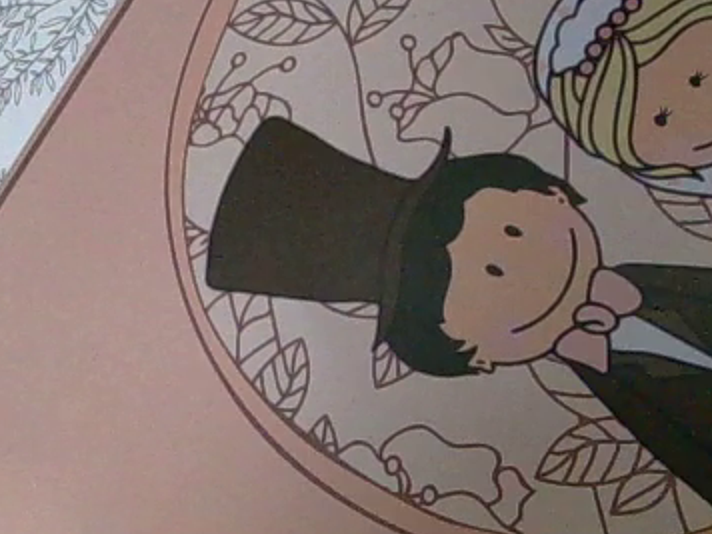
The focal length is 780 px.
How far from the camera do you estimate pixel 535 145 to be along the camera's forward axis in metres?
0.111

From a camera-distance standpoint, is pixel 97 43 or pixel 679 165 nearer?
pixel 679 165

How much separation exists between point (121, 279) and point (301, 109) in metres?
0.039

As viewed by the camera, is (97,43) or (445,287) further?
(97,43)

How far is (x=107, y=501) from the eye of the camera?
11.3cm

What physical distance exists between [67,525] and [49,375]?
2.3 centimetres

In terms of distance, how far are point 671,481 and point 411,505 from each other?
0.107ft

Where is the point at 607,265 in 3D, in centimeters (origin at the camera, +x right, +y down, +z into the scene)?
(3.3, 0.0, 10.6)

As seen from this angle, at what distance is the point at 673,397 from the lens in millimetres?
101

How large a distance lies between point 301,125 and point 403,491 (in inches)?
2.19

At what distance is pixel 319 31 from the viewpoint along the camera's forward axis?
0.122m

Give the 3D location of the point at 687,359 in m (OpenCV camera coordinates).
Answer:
(0.042, 0.012, 0.101)

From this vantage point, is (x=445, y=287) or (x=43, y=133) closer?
(x=445, y=287)

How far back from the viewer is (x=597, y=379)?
103 millimetres

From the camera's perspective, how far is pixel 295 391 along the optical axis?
0.111 meters

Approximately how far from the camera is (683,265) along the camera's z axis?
0.104 m

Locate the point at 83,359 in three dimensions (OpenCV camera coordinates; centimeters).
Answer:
(-4.3, 1.5, 11.9)

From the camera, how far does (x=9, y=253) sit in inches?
5.01

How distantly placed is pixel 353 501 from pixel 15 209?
0.075 meters

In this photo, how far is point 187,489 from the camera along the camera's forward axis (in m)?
0.111

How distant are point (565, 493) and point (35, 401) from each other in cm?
8.0
